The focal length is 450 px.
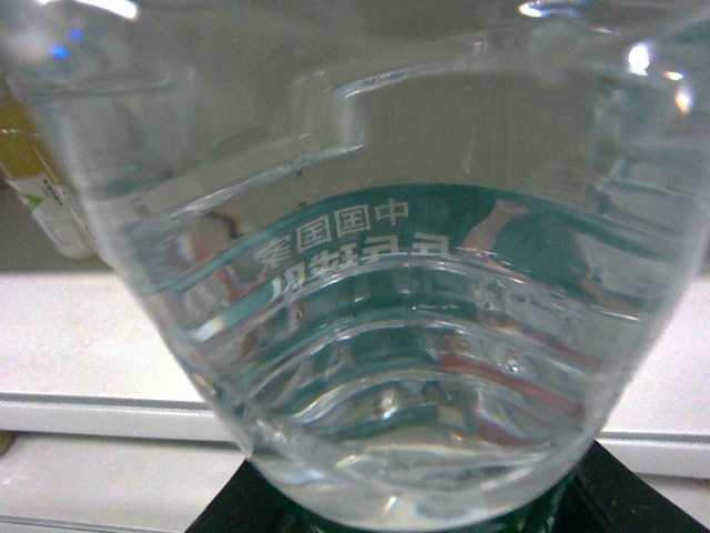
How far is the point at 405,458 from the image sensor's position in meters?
0.08

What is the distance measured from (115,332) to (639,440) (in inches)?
15.82

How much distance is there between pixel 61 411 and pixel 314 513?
346mm

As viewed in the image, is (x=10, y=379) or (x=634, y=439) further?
(x=10, y=379)

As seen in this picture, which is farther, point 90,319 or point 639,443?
point 90,319

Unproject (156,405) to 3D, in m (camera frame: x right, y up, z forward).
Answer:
(-0.152, -0.094, 0.325)

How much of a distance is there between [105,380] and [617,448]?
36.6 cm

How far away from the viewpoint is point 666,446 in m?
0.27

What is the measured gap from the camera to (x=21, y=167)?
38.2 centimetres

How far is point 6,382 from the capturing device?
35.2 centimetres

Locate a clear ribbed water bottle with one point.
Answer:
[378,277]

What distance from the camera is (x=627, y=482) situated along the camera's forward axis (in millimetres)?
66

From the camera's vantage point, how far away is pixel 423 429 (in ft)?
0.29

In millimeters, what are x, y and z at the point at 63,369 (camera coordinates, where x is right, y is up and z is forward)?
(-243, -74, 356)

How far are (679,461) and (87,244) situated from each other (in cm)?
51.1

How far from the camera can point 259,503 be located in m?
0.06

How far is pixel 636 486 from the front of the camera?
6.5 centimetres

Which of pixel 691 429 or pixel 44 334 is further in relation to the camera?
pixel 44 334
